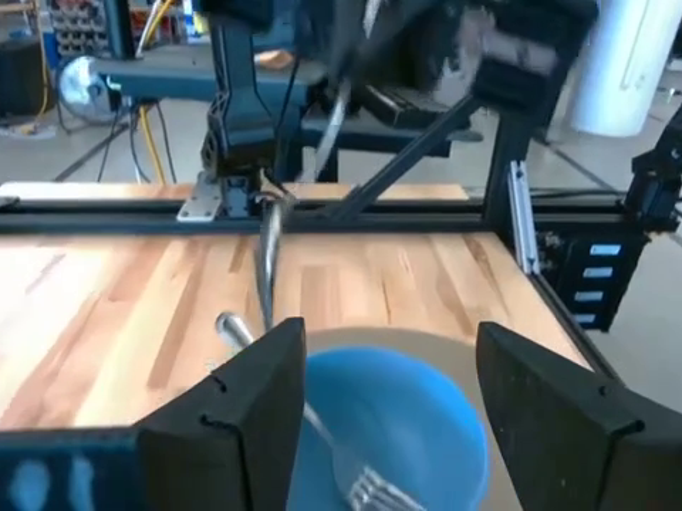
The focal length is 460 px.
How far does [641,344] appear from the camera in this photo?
1586mm

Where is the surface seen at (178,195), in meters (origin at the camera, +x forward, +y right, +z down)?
(0.723, -0.253, -0.094)

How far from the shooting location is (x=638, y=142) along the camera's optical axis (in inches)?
145.18

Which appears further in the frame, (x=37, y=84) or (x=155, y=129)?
(x=37, y=84)

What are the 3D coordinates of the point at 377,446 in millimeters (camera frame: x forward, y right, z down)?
(330, 26, 138)

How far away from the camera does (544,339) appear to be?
460mm

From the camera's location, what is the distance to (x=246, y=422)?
63mm

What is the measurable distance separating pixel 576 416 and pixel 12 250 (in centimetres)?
68.5

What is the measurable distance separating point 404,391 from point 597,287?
1.687 feet

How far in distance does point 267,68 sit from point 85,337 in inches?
25.79

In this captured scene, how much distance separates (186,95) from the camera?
0.917 metres

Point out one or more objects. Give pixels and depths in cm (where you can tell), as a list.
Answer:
- bowl [380, 412]: 34.1 cm
- fork [372, 493]

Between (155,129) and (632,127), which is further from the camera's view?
(632,127)

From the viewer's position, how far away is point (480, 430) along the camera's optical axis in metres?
0.275

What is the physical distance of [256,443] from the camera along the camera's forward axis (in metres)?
0.068

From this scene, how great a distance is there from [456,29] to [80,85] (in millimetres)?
4008

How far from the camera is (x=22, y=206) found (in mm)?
659

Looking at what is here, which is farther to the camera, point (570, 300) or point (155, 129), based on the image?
point (155, 129)
